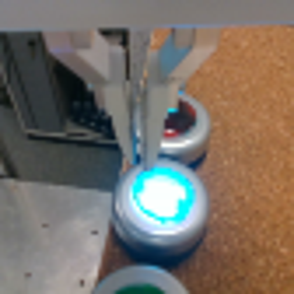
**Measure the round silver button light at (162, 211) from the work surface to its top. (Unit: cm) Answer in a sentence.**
I'd say 5 centimeters.

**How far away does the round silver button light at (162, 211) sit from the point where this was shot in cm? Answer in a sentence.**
It's about 24 centimeters away.

